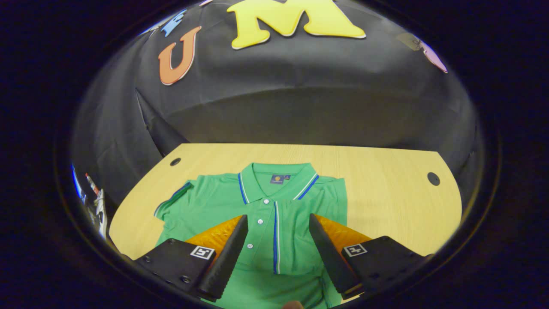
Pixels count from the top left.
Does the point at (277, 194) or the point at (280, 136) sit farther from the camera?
the point at (280, 136)
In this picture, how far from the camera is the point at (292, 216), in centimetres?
approx. 20.2 centimetres
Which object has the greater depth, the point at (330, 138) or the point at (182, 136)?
the point at (182, 136)
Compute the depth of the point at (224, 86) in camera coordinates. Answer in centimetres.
approx. 32.7 centimetres
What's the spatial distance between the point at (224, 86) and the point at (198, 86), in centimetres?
approx. 11.4 centimetres
